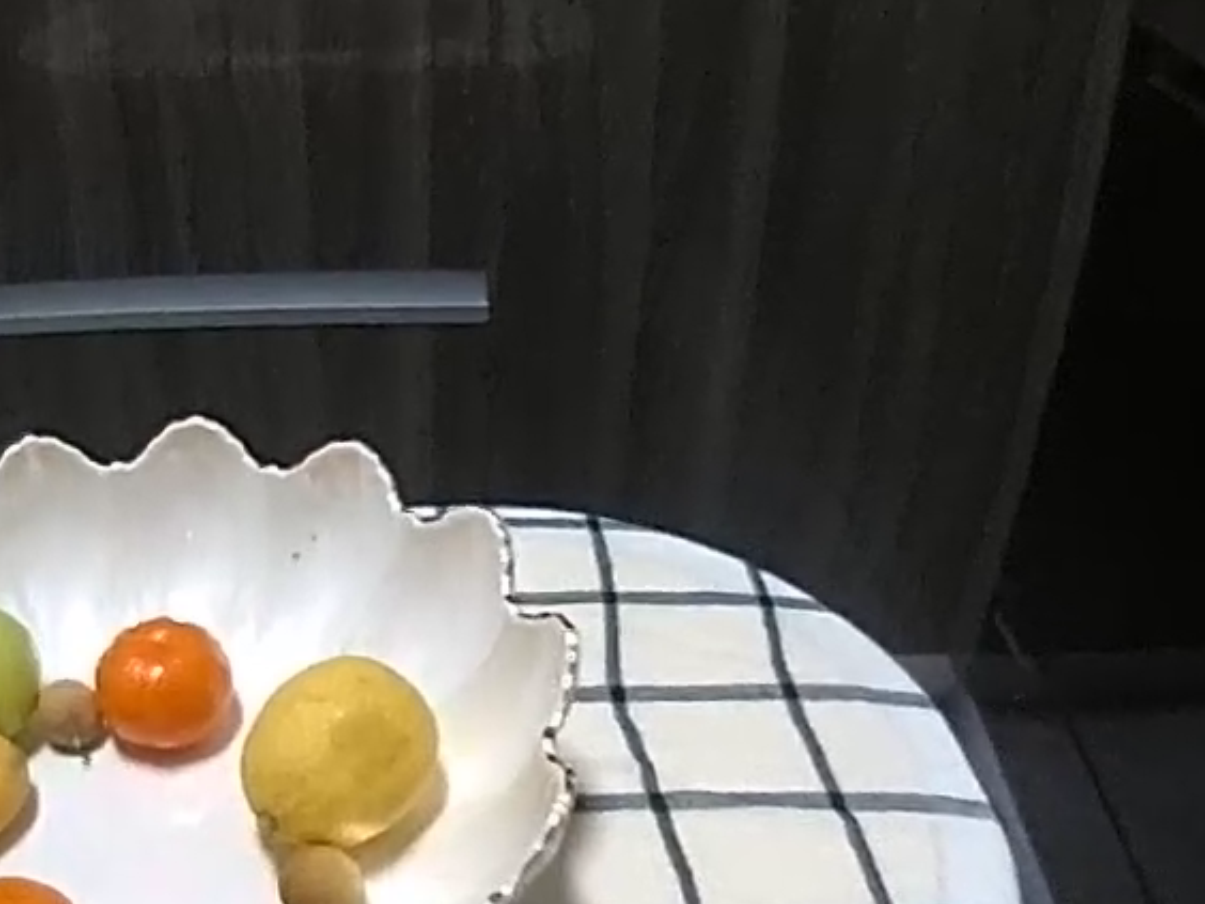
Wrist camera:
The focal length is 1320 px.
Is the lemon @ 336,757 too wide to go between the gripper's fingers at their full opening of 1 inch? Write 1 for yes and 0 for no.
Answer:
1
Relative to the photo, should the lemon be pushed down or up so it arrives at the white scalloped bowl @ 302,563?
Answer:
up
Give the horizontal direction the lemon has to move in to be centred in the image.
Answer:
right
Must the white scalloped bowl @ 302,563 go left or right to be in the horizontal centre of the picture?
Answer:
right
